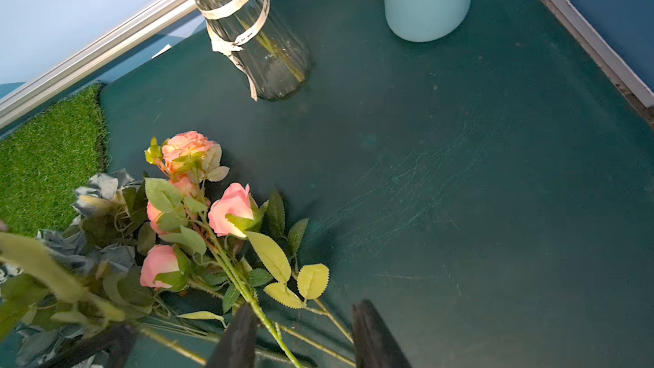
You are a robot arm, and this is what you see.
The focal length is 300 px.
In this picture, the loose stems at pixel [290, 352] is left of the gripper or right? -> left
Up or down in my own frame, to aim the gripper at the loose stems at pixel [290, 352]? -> Down.
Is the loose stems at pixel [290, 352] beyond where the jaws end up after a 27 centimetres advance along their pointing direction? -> No.
